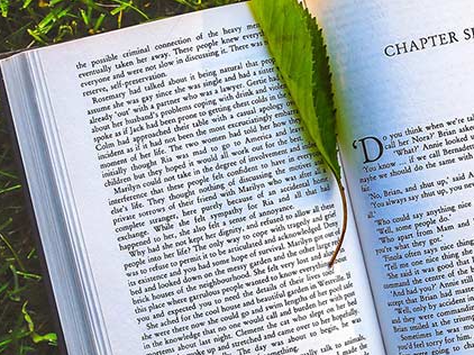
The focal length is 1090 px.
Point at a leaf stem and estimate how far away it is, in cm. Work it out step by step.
Position in the image: (342, 225)
Opposite edges: (335, 266), (344, 185)
Span in the image = √((344 − 335)² + (266 − 185)²) = 81 px
True span ≈ 3.5 cm
Depth = focal length × true span ÷ span in the image = 1090 × 3.5 ÷ 81 = 47.1 cm
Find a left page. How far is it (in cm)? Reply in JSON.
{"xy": [203, 247], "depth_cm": 46.7}
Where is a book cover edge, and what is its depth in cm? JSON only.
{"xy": [44, 270], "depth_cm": 48.1}
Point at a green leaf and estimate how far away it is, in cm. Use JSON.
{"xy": [297, 58], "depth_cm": 45.5}
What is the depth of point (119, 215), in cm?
46.9
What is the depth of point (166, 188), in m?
0.469
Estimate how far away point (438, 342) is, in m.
0.468
